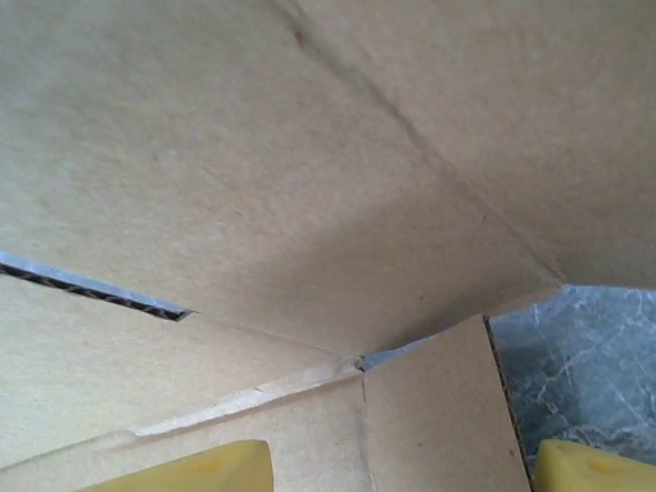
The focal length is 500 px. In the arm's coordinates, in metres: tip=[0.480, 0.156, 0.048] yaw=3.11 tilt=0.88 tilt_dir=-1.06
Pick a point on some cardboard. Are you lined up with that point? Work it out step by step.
Cardboard: at (398, 464)
Spot straight below the gripper: (420, 460)
Error right in the picture ~ -0.008 m
Error up in the picture ~ -0.001 m
Picture right, in the arm's axes = (cos(yaw), sin(yaw)) = (cos(3.11), sin(3.11)) = (-1.000, 0.032)
Picture up, in the arm's axes = (-sin(yaw), cos(yaw)) = (-0.032, -1.000)
Move = error right * picture right + error up * picture up = -0.008 * (-1.000, 0.032) + (-0.001) * (-0.032, -1.000) = (0.008, 0.001) m
New position = tip + move = (0.480, 0.156) + (0.008, 0.001) = (0.488, 0.157) m
Length of the move = sqrt(0.008**2 + 0.001**2) = 0.008 m
Lined up (within 0.02 m)? 0.008 < 0.02, so yes
